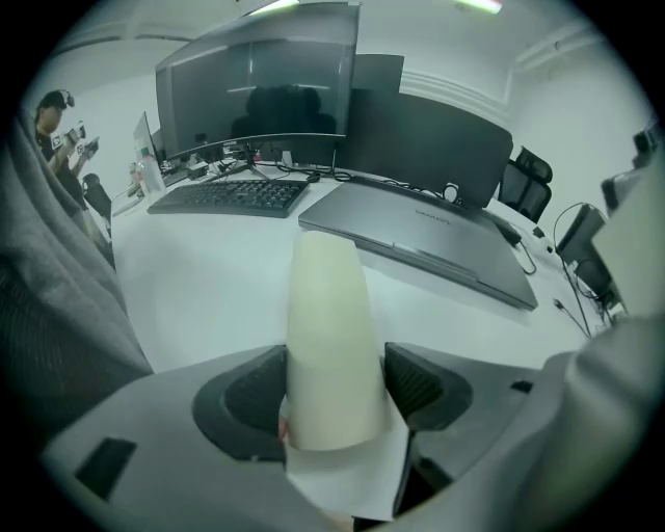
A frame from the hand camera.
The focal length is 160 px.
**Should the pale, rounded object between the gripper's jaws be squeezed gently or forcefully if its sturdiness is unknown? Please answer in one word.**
Gently.

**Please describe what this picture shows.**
The picture shows a gripper holding a pale, rounded object over a white desk on which there are a closed grey laptop, a black keyboard and a curved monitor, with a person standing in the background on the left.

**which one closer to camera, the point @ (329, 334) or the spot at pixel (426, 302)? Answer in a sentence.**
Comparing how far the point @ (329, 334) and the spot at pixel (426, 302) are from the camera, the nearer is the point @ (329, 334).

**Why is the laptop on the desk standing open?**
The laptop on the desk is in fact closed.

**Between the spot at pixel (460, 258) and the spot at pixel (228, 240), which is nearer the lens? Answer in a sentence.**
Of the spot at pixel (228, 240) and the spot at pixel (460, 258), the one in front from the camera's view is the spot at pixel (460, 258).

**Between the spot at pixel (451, 186) and the spot at pixel (428, 273), which is at greater depth? Answer in a sentence.**
Between the spot at pixel (451, 186) and the spot at pixel (428, 273), the object deeper in the scene is the spot at pixel (451, 186).

